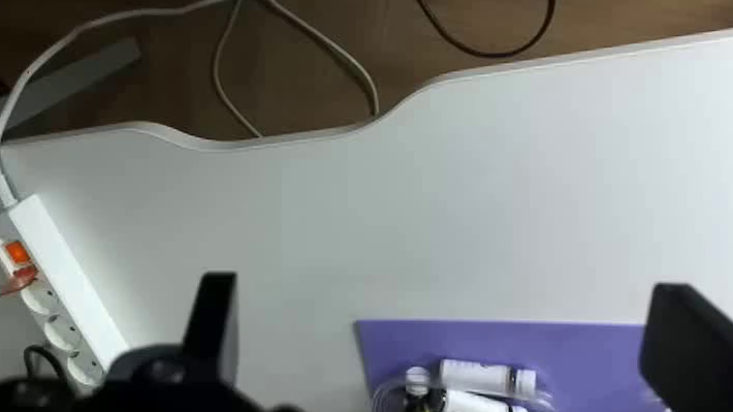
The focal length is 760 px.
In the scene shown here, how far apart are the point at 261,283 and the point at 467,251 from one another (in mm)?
182

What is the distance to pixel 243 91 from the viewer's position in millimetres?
1504

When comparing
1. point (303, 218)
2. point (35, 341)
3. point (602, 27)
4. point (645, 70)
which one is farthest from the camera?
point (602, 27)

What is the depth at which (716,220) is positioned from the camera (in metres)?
0.541

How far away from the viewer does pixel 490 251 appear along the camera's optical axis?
589 mm

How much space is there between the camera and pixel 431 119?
0.553 meters

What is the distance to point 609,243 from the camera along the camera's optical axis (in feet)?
1.856

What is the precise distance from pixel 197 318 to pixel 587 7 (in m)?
1.283

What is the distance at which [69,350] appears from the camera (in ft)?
2.325

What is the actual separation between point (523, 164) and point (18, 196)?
1.477 ft

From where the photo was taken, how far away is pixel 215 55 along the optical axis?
1.487 metres

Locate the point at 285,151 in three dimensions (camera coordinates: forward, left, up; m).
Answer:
(0.592, 0.064, 0.043)

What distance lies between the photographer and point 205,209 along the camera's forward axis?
633 millimetres

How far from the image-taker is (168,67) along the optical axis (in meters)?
1.518

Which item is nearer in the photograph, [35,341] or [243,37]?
[35,341]

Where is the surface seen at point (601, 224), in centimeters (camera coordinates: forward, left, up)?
(56.1, -16.8, -1.4)

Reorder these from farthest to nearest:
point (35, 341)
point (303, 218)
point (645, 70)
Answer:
point (35, 341) > point (303, 218) > point (645, 70)

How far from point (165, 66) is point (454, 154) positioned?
1.098 metres

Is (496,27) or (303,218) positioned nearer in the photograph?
(303,218)

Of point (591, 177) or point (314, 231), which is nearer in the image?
point (591, 177)

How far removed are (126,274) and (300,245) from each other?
0.180 m

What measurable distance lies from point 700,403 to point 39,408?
0.372 ft

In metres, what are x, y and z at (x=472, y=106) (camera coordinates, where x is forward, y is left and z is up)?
(0.543, -0.073, 0.070)
